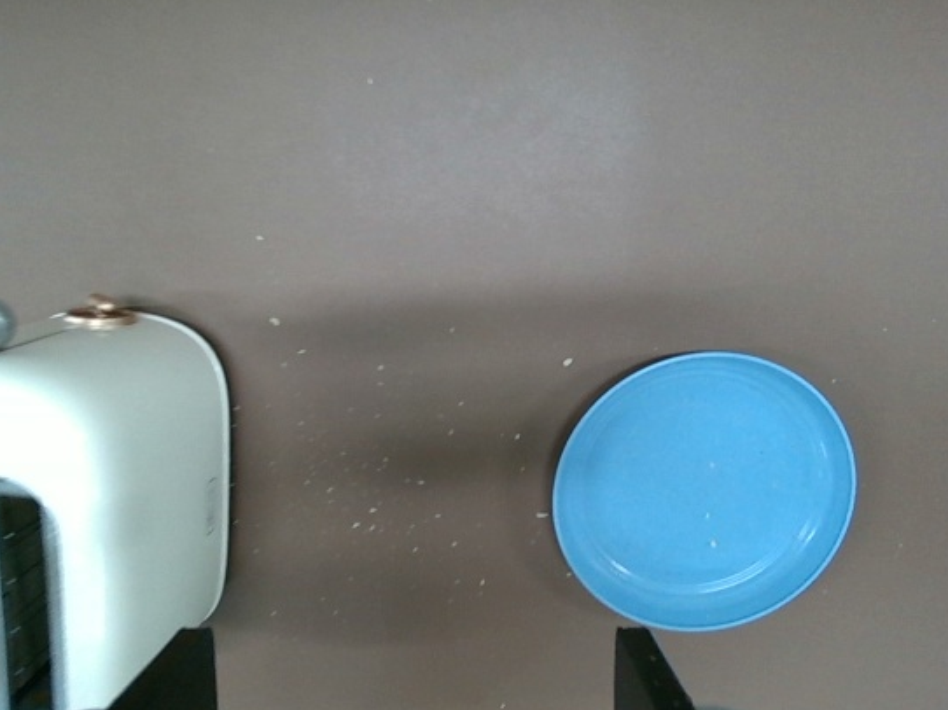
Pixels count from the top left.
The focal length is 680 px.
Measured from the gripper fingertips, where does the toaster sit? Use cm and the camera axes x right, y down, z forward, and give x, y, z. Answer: (-16.7, -4.0, 14.0)
